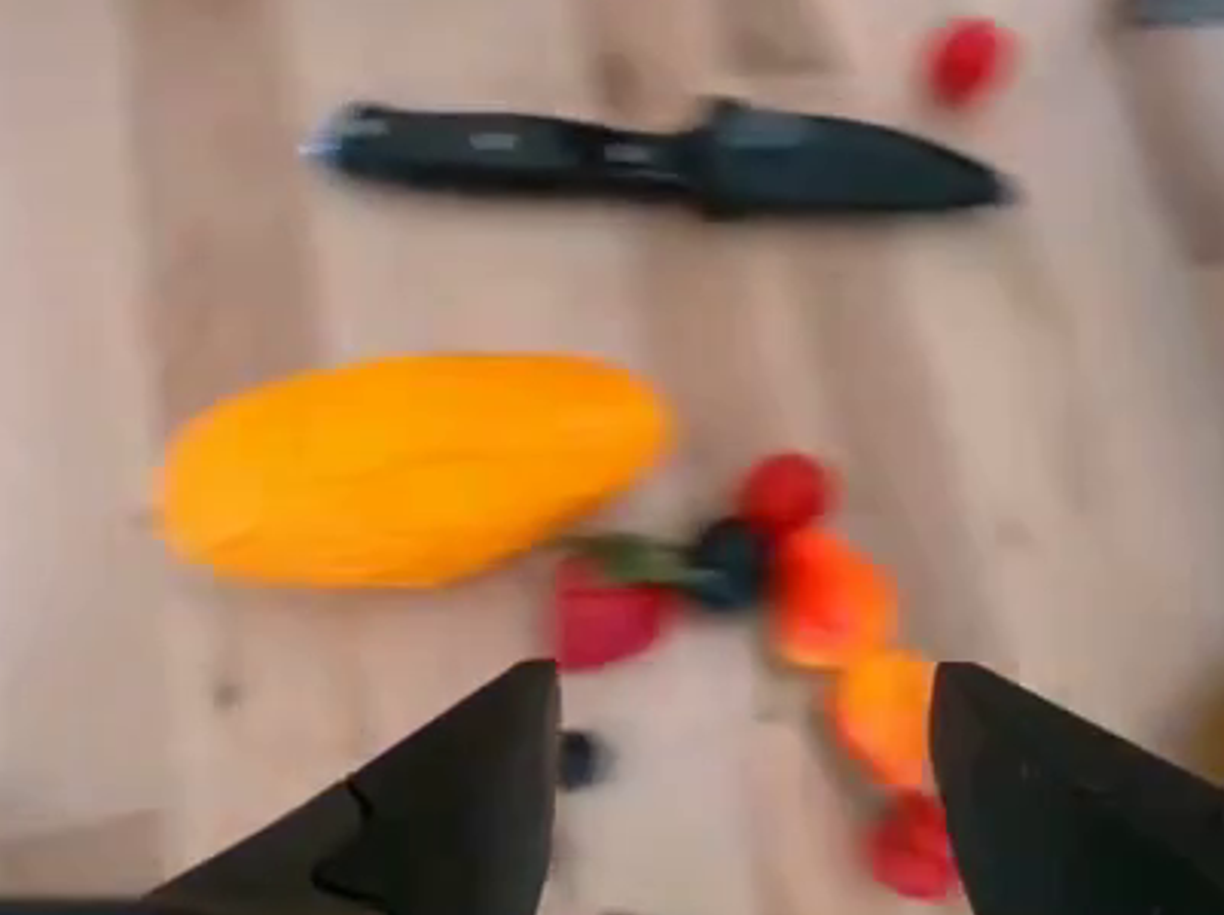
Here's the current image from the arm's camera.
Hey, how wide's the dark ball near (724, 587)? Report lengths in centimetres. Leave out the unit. 2.0
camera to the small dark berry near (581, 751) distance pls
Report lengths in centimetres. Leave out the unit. 24.7
